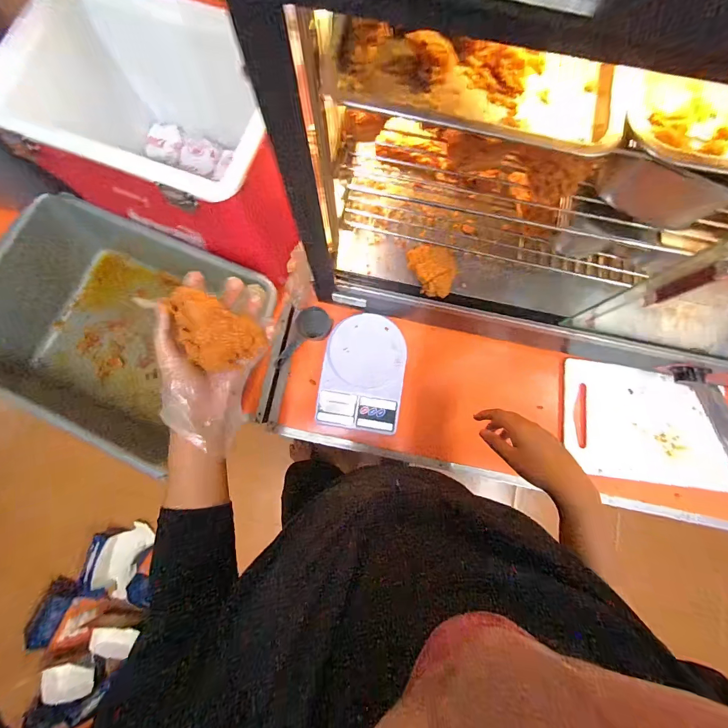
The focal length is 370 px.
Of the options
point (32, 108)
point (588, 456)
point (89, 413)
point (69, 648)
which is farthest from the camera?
point (69, 648)

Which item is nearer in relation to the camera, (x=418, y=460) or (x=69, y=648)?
(x=418, y=460)

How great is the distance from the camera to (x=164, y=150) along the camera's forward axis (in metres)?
0.671

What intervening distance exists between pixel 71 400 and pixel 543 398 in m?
0.979

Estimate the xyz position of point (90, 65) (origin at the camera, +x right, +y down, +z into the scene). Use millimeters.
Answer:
(-420, -459, 565)

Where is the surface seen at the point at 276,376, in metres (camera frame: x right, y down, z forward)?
(-0.167, 0.025, 0.702)

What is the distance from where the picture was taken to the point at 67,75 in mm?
545

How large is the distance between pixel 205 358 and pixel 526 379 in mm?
571

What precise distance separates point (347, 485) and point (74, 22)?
825 millimetres

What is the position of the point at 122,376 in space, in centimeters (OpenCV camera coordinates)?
(-48.6, 2.6, 73.9)

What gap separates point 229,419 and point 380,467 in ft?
1.095

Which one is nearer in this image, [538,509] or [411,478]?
[538,509]

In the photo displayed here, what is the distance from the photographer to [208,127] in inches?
31.31

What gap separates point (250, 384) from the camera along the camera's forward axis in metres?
0.695

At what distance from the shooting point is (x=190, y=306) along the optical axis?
396 millimetres

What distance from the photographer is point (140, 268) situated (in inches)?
30.63

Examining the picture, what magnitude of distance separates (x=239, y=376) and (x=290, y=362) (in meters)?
0.257

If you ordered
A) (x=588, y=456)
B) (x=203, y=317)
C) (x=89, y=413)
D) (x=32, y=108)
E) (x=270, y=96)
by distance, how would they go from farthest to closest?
(x=89, y=413) > (x=588, y=456) > (x=32, y=108) > (x=203, y=317) > (x=270, y=96)

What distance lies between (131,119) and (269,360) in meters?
0.478

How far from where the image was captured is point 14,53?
490 mm

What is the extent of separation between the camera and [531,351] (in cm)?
70.9

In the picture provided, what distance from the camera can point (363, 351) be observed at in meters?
0.677
